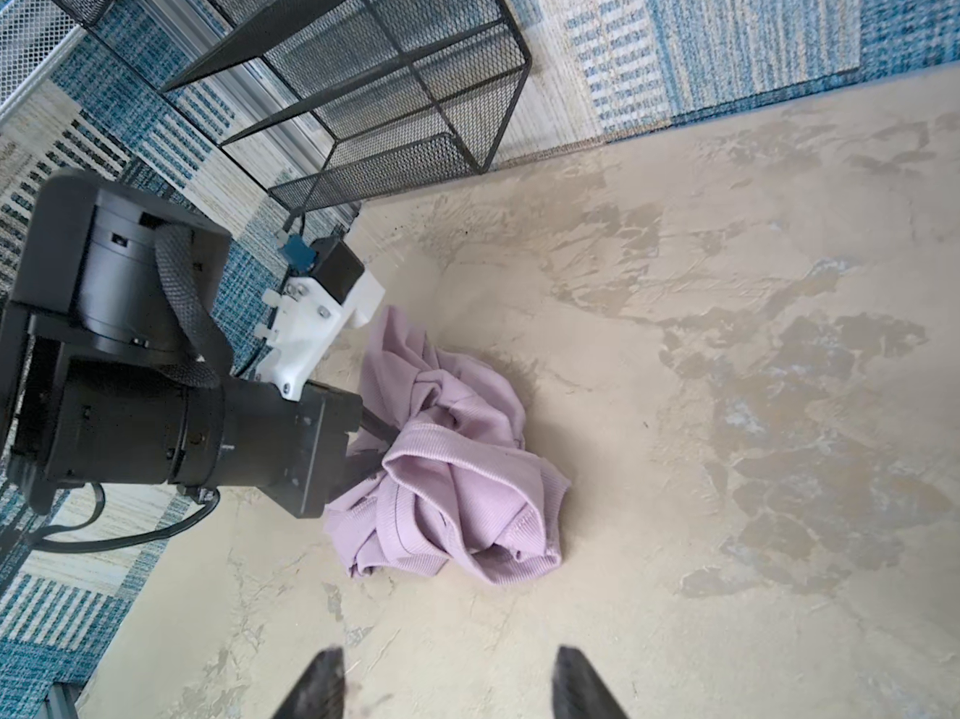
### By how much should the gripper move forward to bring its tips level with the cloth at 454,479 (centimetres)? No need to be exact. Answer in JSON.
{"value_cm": 18}

